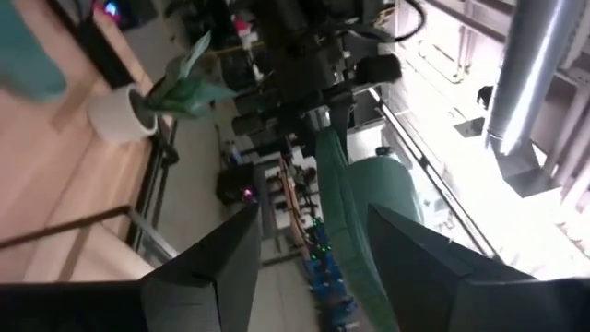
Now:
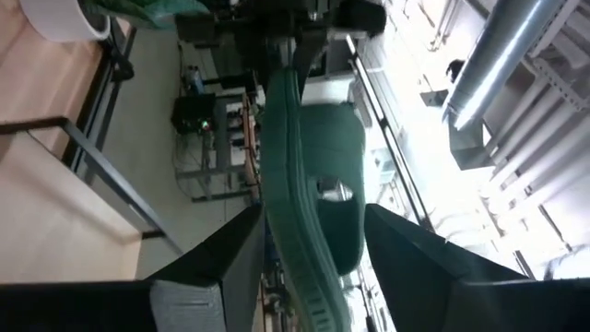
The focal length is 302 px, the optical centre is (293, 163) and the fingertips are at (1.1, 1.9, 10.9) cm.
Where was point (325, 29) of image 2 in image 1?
[350, 90]
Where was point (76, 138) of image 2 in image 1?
[137, 221]
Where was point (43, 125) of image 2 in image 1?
[111, 215]
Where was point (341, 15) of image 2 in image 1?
[360, 74]
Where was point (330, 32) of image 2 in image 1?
[354, 91]
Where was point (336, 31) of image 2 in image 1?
[358, 89]
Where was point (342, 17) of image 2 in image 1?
[361, 77]
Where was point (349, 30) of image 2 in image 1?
[370, 85]
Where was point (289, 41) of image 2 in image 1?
[318, 107]
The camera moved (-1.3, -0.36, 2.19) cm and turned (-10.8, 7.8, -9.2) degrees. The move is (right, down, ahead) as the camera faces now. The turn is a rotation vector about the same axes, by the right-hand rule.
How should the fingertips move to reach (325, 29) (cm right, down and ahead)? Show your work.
Match in image 1: (350, 90)
Lens distortion: small
With the camera's turn undone = (350, 90) rotated by (10.8, -7.8, 9.2) degrees = (327, 36)
Parallax in y = 36 − 29 = 7 px, too small to triangulate
Estimated depth ≈ 27.8 cm
Right of the camera = (x − centre x) × depth / focal length = (325 − 293) × 27.8 / 302 = 2.9 cm
Down from the camera = (y − centre y) × depth / focal length = (29 − 163) × 27.8 / 302 = -12.3 cm
Offset = (right, down, depth) − fingertips = (2.9, -12.3, 27.8) − (1.1, 1.9, 10.9) = (1.8, -14.2, 16.9) cm
Would closing now pinch that exact spot? no
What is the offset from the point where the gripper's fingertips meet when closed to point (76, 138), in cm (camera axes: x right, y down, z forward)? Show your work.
Match in image 1: (137, 221)
Lens distortion: small
With the camera's turn undone = (137, 221) rotated by (10.8, -7.8, 9.2) degrees = (79, 135)
Parallax in x = 79 − 76 = 3 px, too small to triangulate
Estimated depth ≈ 22.2 cm
Right of the camera ≈ -16.1 cm
Down from the camera ≈ -1.8 cm
Offset = (right, down, depth) − fingertips = (-16.1, -1.8, 22.2) − (1.1, 1.9, 10.9) = (-17.2, -3.7, 11.3) cm
Would closing now pinch that exact spot? no
